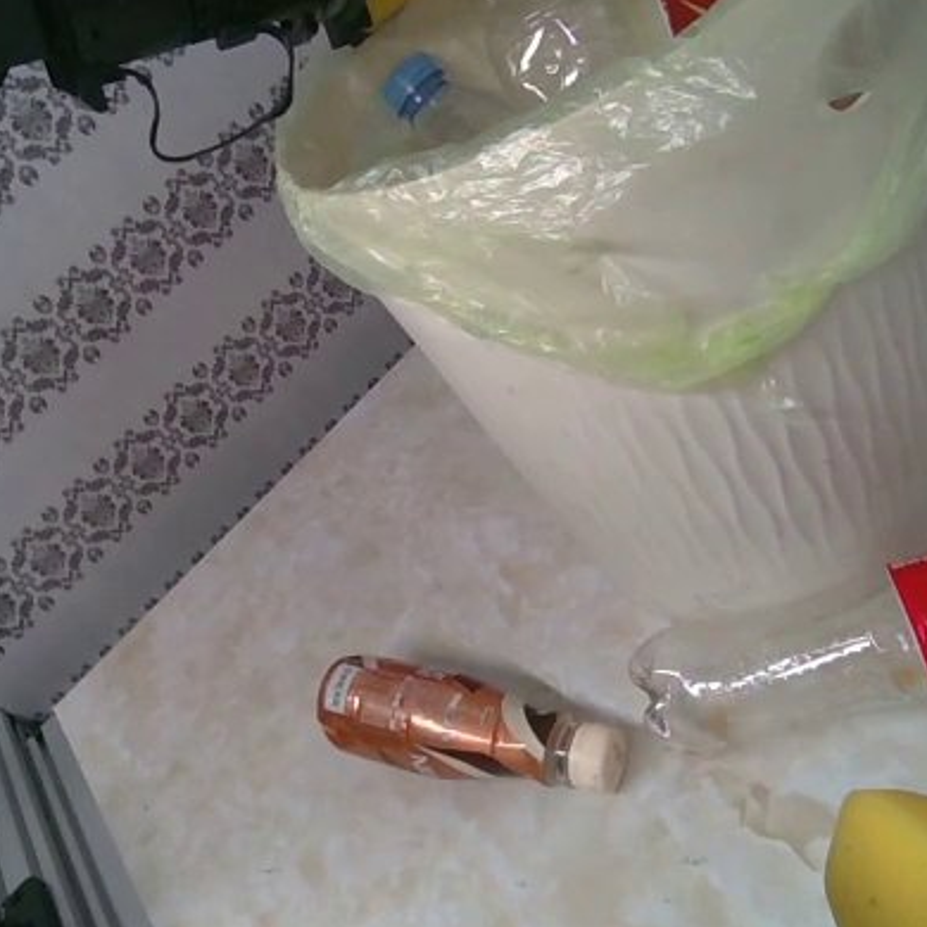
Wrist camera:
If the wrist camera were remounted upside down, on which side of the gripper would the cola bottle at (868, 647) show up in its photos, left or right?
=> Left
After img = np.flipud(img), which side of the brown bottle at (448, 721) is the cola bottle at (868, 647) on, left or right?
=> Right
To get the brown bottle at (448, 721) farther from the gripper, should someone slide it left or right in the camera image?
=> Right
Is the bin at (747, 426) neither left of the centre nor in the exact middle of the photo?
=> Yes
